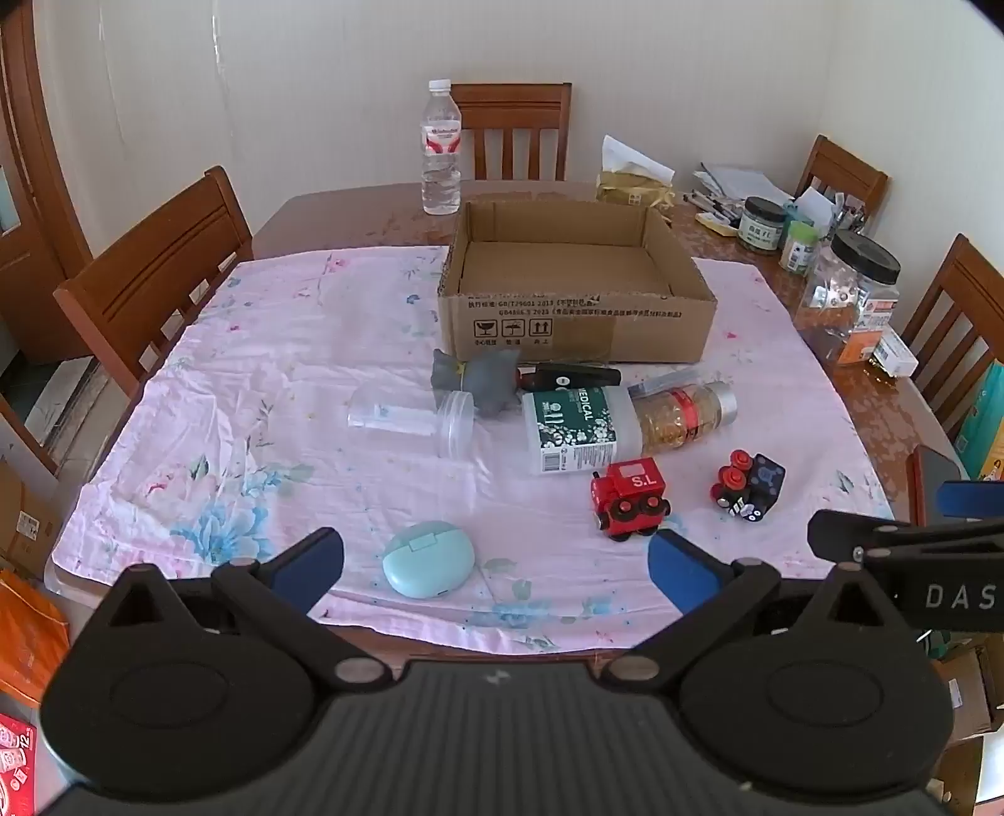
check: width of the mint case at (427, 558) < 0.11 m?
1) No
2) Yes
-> 2
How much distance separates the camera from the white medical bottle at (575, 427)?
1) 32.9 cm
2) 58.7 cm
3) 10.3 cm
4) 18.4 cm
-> 1
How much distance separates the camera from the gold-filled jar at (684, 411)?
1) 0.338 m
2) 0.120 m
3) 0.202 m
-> 1
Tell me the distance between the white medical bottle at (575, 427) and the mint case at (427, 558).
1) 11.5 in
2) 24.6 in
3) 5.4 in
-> 3
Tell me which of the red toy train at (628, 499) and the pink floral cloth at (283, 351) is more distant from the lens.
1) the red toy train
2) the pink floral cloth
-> 2
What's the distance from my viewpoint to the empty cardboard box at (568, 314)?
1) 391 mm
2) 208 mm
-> 1
